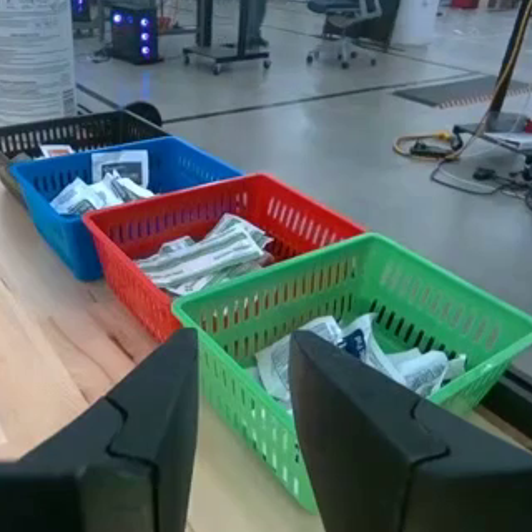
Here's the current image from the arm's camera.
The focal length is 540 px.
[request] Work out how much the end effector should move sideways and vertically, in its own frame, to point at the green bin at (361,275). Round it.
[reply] right by 9 cm / down by 7 cm
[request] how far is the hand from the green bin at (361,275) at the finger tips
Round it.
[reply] 25 cm
